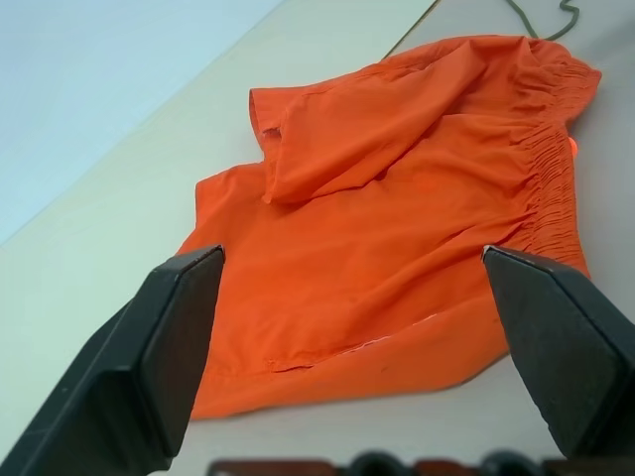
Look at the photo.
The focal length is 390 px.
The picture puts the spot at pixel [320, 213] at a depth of 0.340m.
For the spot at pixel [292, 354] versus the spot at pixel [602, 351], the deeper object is the spot at pixel [292, 354].
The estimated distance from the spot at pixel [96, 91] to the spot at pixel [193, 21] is 0.210m.
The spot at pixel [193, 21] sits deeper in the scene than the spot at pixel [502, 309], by 0.576m.
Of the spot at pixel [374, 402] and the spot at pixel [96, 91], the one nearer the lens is the spot at pixel [374, 402].
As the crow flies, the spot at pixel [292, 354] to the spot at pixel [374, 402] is 0.063m.
